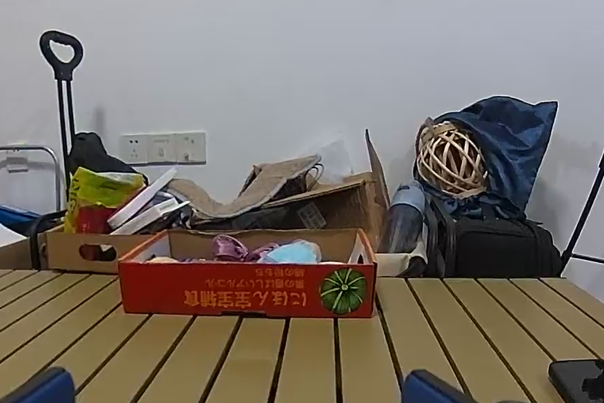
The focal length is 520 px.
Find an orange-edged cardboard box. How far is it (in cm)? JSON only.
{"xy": [335, 288], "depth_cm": 59.8}
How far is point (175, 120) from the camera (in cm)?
137.8
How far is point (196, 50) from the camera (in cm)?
132.7
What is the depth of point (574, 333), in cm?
51.0
